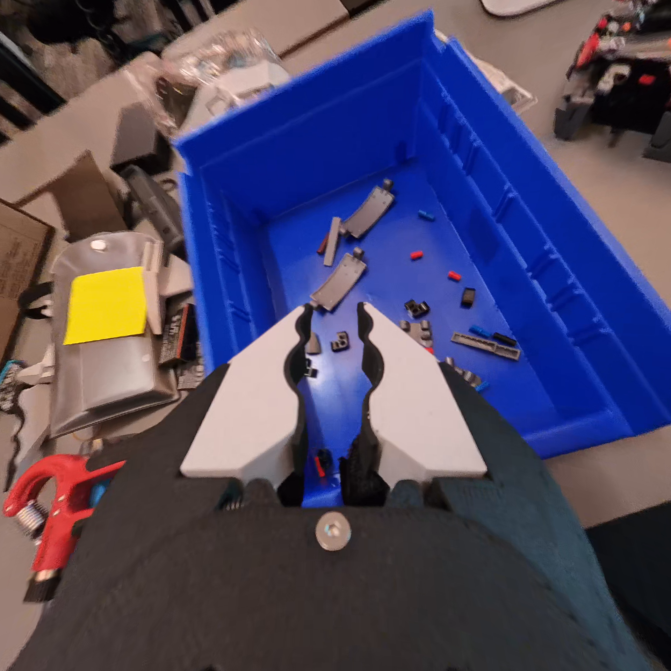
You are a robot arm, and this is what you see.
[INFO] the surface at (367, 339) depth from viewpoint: 0.10 m
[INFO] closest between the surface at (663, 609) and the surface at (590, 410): the surface at (590, 410)
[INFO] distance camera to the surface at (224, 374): 0.09 m
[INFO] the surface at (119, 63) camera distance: 1.55 m
